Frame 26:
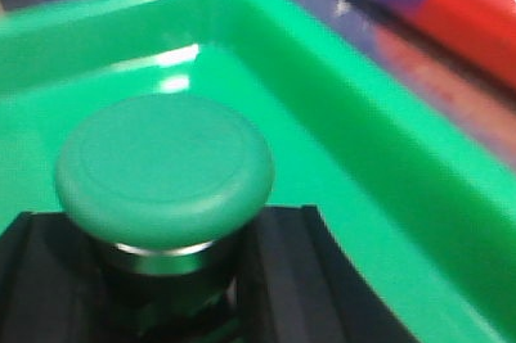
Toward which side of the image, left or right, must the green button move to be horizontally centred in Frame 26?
right
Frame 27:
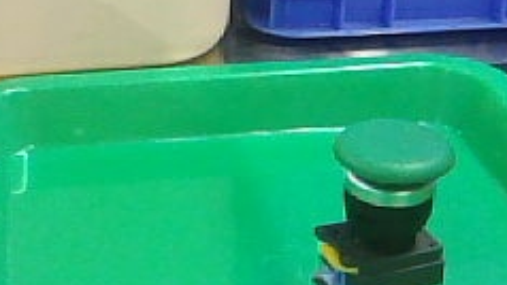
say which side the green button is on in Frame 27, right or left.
right
